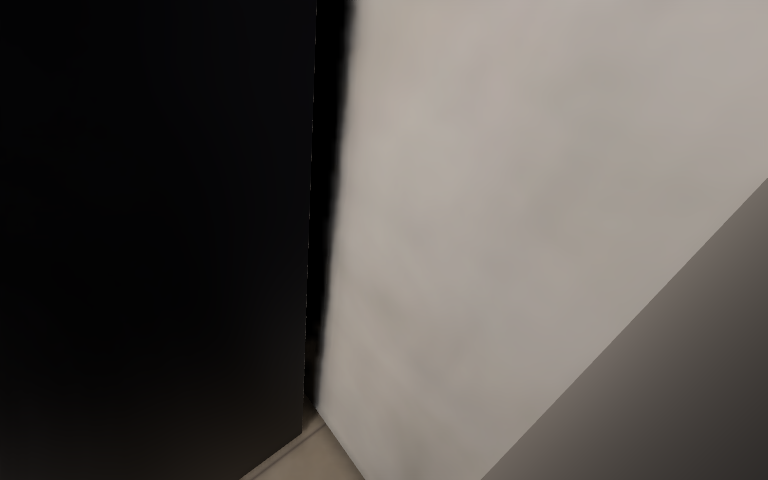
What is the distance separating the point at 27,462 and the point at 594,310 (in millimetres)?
716

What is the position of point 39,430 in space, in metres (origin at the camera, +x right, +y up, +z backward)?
(-0.436, -0.241, -0.456)

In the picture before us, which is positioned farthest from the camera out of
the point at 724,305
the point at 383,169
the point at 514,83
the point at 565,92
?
the point at 383,169

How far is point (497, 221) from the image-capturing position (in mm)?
391

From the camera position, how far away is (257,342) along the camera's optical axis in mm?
659

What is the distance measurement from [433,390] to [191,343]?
1.274 feet

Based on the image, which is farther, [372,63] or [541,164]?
[372,63]

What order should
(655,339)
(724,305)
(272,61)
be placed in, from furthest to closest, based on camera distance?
(272,61) → (655,339) → (724,305)

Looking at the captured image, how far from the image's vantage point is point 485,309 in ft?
1.466

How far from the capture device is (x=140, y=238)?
0.402 m

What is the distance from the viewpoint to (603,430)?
86 millimetres

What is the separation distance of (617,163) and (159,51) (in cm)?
39.9

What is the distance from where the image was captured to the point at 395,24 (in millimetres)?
405

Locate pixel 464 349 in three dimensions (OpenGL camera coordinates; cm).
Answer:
(11.2, -15.3, -50.2)

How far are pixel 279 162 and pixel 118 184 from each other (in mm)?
175

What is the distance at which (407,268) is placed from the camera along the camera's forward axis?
53.7 centimetres

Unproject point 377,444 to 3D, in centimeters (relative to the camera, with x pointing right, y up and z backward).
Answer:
(-1.5, -48.2, -84.8)

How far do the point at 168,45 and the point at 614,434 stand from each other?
40.3 cm

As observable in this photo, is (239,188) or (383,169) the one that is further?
(383,169)

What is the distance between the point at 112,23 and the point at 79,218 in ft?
0.599

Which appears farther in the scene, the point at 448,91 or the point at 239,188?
the point at 239,188

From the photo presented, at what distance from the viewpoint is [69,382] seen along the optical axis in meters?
0.446

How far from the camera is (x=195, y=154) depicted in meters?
0.390
